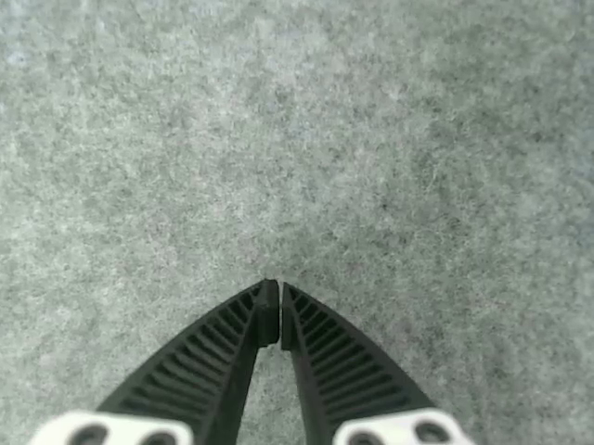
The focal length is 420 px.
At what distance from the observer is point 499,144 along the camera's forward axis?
0.461ft

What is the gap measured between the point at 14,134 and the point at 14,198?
0.022 m

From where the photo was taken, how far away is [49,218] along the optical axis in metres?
0.138

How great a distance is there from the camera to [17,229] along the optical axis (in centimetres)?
13.8

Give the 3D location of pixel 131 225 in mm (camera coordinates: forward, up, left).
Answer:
(138, -1, 58)

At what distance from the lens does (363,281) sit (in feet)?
0.450

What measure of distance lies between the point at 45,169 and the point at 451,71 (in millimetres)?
140

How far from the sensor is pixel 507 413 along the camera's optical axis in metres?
0.133

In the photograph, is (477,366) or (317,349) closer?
(317,349)

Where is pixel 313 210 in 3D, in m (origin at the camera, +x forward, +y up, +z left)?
(0.139, 0.004, -0.002)

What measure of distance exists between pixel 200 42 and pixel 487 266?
122mm

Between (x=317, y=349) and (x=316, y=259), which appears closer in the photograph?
(x=317, y=349)

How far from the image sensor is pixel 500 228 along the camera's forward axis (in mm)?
138

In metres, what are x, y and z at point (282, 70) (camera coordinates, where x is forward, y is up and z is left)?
(0.142, 0.052, 0.008)

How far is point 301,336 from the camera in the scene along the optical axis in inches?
4.03

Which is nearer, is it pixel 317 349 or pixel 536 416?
pixel 317 349

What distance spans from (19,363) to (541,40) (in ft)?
0.670

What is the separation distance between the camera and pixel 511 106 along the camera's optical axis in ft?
0.464

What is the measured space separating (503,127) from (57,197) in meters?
0.150

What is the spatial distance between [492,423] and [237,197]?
10.9 centimetres

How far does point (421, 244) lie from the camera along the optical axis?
138 mm
